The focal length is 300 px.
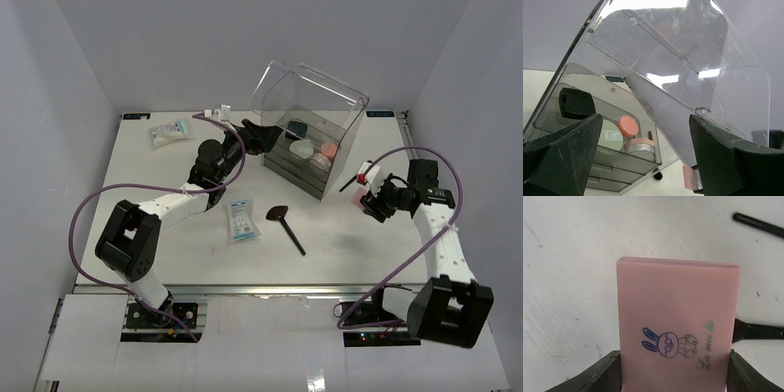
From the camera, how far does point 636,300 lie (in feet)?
0.432

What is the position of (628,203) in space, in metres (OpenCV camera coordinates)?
(-0.021, -0.078, 0.269)

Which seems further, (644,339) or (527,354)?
(527,354)

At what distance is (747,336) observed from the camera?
11.02 inches

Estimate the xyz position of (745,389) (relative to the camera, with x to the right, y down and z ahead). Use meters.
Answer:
(0.032, 0.033, 0.096)

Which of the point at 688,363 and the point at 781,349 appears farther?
the point at 781,349

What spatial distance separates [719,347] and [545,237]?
7.39 inches

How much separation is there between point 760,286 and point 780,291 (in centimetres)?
2.4

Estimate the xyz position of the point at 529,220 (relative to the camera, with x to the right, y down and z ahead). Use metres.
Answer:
(-0.100, -0.059, 0.259)

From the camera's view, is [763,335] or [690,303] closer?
[690,303]

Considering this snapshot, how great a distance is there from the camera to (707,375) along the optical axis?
13.8 centimetres

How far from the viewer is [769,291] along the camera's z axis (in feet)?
0.947

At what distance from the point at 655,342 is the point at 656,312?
1.5cm

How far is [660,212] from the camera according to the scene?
27.3cm

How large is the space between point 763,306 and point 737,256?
0.058 m

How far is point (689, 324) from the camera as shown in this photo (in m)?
0.132

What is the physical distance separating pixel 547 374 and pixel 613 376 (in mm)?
162

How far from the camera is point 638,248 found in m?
0.271

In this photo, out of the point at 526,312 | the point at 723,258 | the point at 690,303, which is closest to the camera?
the point at 690,303

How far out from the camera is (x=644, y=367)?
141 millimetres

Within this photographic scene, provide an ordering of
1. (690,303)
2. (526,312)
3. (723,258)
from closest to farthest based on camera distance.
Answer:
(690,303), (526,312), (723,258)

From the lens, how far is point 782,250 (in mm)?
289

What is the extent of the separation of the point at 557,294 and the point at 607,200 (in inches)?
3.53
